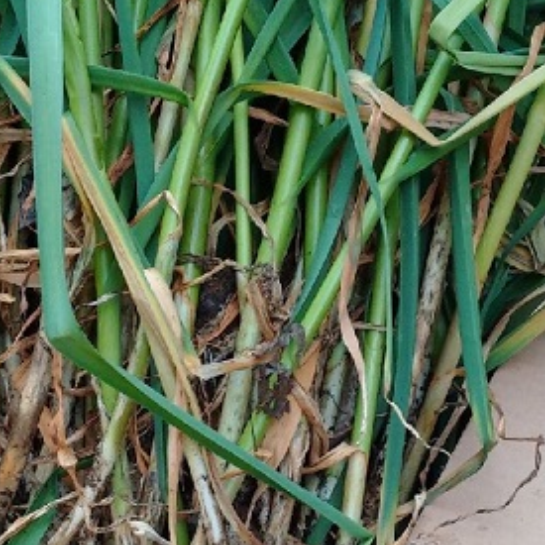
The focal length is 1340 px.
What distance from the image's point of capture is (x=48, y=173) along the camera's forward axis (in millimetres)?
462

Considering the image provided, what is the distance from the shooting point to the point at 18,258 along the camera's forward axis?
69 cm

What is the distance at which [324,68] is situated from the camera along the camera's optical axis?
705mm

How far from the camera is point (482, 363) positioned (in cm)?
67

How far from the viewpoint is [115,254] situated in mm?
602

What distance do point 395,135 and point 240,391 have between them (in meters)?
0.16

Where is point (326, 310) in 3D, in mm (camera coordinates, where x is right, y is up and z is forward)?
(27, -19, 687)

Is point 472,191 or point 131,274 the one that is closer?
point 131,274

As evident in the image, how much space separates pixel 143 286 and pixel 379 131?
168 mm

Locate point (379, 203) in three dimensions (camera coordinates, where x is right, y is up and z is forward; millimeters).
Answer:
(51, 33, 639)

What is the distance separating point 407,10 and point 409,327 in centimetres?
16

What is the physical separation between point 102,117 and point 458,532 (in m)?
0.28

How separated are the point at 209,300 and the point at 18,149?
0.14 metres

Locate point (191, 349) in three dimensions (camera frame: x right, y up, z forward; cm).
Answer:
(-4, -4, 64)

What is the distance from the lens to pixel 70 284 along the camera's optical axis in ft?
2.20

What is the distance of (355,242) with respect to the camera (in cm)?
68

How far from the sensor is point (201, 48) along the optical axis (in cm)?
70

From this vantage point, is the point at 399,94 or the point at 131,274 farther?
the point at 399,94

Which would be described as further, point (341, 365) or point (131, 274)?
point (341, 365)

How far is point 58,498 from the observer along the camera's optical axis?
2.22 ft

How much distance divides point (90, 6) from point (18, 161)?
0.35 ft
